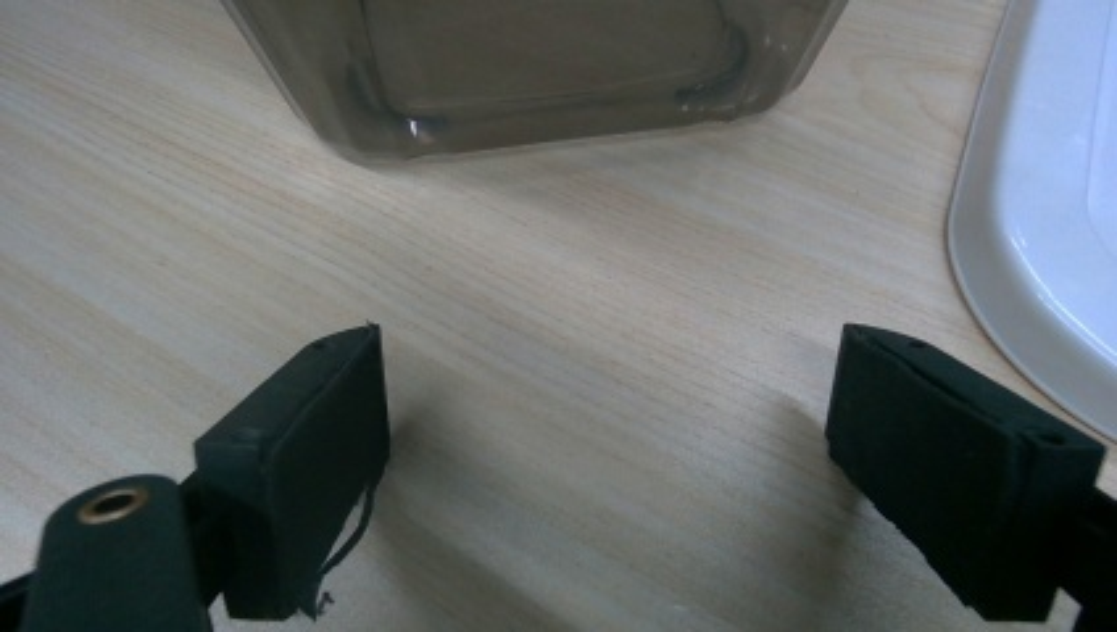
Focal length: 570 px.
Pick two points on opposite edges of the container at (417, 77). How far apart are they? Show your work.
Physical span ≈ 11.4 cm
Edges: (275, 80), (799, 80)
Span in the image = 799 - 275 = 524 px
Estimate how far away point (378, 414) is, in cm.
8.4
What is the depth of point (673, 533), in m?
0.095
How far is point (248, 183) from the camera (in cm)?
13.4
